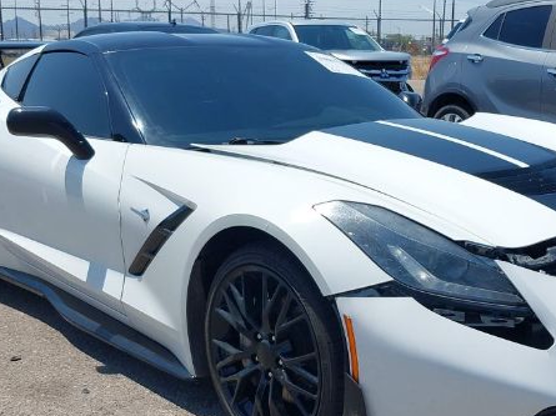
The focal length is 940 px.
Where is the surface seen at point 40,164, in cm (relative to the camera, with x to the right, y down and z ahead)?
(-103, -19, 427)

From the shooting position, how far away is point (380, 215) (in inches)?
113

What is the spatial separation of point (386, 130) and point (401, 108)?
25.9 inches

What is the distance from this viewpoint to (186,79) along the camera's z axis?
4164 mm

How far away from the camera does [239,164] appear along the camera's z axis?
3.40m

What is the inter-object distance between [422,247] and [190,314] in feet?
3.28

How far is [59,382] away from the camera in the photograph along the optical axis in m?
3.95

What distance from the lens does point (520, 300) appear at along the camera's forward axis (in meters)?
2.55

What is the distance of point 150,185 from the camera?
11.8 feet

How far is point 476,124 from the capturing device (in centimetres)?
421

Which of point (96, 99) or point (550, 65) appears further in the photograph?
point (550, 65)

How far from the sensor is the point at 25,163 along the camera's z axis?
4.39 meters

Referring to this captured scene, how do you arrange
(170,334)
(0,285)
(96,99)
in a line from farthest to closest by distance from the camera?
(0,285) → (96,99) → (170,334)

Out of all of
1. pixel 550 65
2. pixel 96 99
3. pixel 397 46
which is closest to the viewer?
pixel 96 99

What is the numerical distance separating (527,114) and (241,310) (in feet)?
17.9

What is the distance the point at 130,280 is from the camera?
3684 mm

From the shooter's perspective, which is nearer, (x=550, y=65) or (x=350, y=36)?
(x=550, y=65)

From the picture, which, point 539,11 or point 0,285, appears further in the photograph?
point 539,11

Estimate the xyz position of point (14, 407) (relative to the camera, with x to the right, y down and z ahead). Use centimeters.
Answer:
(-100, 77, 371)

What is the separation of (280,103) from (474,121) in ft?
2.96

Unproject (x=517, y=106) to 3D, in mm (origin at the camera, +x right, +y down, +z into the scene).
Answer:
(2079, -882, 8064)

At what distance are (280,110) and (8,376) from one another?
5.23ft

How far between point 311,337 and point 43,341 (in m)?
1.99
